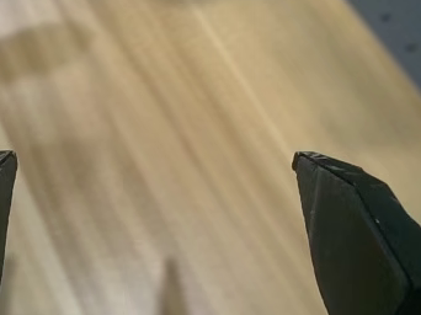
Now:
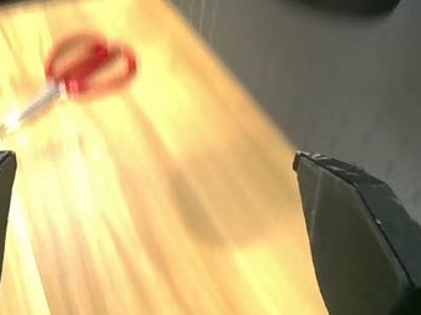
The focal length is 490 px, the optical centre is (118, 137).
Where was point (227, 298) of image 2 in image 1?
[184, 56]
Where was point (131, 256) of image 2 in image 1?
[73, 14]
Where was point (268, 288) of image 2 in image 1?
[231, 45]
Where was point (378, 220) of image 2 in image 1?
on the gripper
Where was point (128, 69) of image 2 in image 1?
out of view
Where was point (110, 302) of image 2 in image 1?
[50, 63]
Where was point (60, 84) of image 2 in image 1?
out of view
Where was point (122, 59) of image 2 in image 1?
out of view
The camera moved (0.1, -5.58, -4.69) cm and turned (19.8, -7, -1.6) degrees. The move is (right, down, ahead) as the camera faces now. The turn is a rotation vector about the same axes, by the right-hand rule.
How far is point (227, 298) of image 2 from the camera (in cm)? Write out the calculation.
In image 1: (184, 56)
Lens distortion: small
With the camera's turn undone = (184, 56) rotated by (-19.8, 7, 1.6) degrees = (247, 230)
Parallax in y = 230 − 298 = -68 px
Pixels from centre = 230 − 137 = 93 px
Depth = (focal length × move down − pixels from centre × move ahead) ÷ parallax = (490 × (-5.58) − 93 × (-4.69)) ÷ (-68) = (-2734.2 − (-436.17)) ÷ (-68) = -2298.03 ÷ (-68) = 33.8 cm
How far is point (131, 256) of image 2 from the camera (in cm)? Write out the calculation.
In image 1: (73, 14)
Lens distortion: small
With the camera's turn undone = (73, 14) rotated by (-19.8, 7, 1.6) degrees = (135, 186)
Parallax in y = 186 − 256 = -70 px
Pixels from centre = 186 − 137 = 49 px
Depth = (focal length × move down − pixels from centre × move ahead) ÷ parallax = (490 × (-5.58) − 49 × (-4.69)) ÷ (-70) = (-2734.2 − (-229.81)) ÷ (-70) = -2504.39 ÷ (-70) = 35.8 cm
